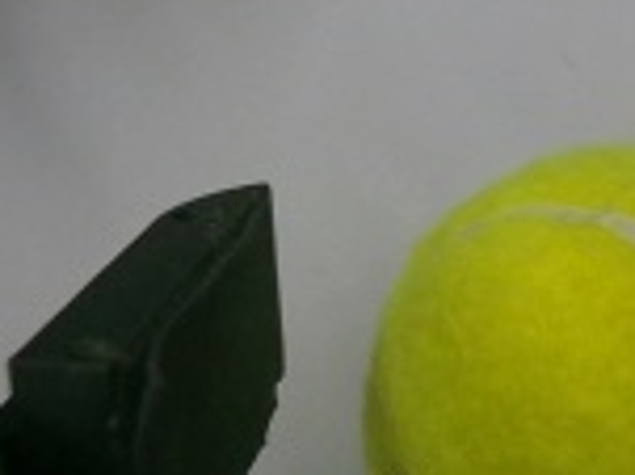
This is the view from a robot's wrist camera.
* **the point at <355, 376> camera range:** 15.7 centimeters
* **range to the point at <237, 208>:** 9.2 centimeters
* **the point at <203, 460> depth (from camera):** 7.9 centimeters
